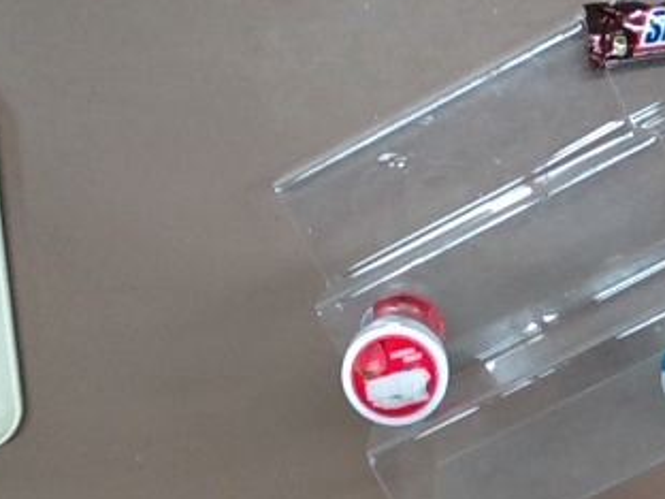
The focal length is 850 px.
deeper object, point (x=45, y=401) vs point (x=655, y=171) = Point (x=45, y=401)
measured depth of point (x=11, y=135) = 24 inches
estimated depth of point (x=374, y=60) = 22 inches
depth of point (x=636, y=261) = 22 inches
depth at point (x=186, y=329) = 24 inches
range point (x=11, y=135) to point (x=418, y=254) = 11 inches
